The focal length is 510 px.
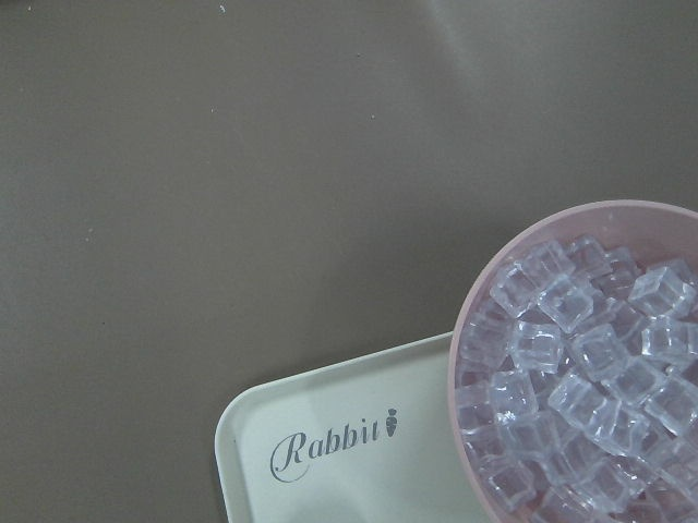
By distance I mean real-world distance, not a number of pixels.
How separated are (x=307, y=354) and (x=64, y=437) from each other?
6.53 inches

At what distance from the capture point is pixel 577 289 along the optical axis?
0.287 meters

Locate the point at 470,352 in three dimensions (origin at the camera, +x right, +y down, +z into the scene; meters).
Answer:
(0.067, 0.049, 0.280)

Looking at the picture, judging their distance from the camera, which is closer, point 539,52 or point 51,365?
point 51,365

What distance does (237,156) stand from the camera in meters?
0.383

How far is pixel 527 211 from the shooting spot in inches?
14.64

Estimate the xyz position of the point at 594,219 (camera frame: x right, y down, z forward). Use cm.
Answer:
(13.6, -2.5, 28.2)

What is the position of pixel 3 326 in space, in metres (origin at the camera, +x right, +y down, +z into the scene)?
(-0.239, 0.043, 0.349)

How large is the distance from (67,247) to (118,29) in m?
0.188

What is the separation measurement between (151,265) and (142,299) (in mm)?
25

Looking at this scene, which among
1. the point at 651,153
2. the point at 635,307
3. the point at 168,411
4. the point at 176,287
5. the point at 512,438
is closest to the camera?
the point at 512,438

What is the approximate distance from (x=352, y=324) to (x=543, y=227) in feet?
0.470

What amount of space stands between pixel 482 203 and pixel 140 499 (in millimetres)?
306

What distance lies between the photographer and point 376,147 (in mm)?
386

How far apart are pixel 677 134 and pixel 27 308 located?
1.627ft

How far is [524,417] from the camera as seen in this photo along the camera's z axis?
0.887 feet

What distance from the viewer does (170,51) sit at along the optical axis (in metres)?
0.408

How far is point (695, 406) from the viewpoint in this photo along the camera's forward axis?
0.912 feet

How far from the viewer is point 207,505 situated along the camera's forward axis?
31.9cm

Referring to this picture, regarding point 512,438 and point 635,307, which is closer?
point 512,438

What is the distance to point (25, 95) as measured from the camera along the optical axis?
39.8 cm

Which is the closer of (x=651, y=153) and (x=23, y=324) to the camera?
(x=23, y=324)

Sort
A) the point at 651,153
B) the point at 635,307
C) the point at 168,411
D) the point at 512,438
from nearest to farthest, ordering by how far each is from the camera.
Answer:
the point at 512,438, the point at 635,307, the point at 168,411, the point at 651,153
